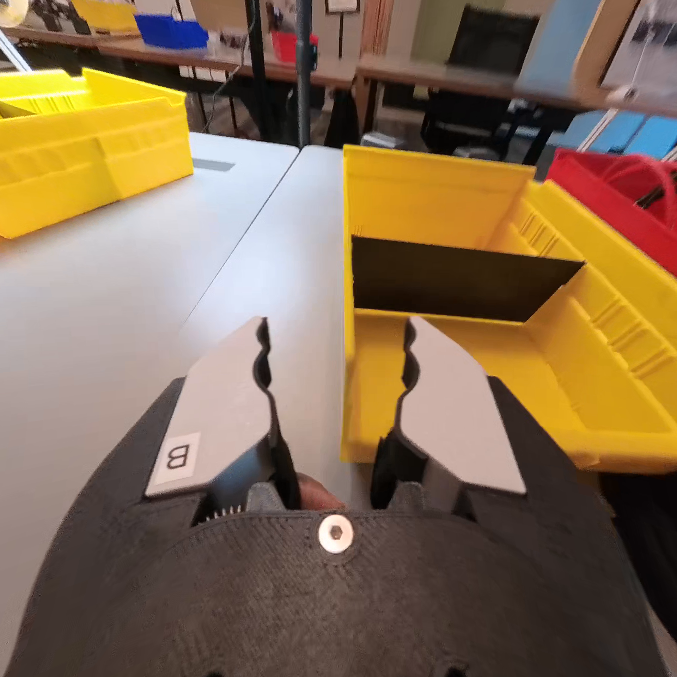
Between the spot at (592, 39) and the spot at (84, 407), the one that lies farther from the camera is the spot at (592, 39).
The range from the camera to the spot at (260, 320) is 12.0 cm.
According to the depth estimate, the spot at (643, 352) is 18.5 cm from the camera.
